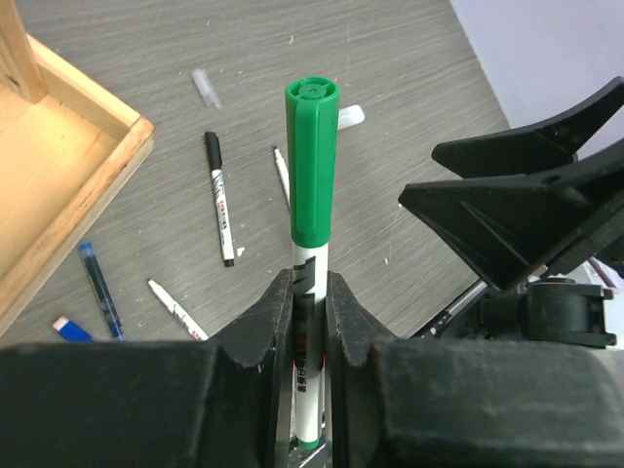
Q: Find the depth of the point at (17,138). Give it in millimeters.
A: 321 mm
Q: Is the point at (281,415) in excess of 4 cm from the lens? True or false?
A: true
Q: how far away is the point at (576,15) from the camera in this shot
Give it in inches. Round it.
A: 21 in
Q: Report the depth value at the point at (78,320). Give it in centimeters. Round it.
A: 32 cm
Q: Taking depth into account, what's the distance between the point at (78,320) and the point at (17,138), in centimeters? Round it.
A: 16 cm
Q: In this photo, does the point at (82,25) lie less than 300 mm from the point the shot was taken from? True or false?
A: false
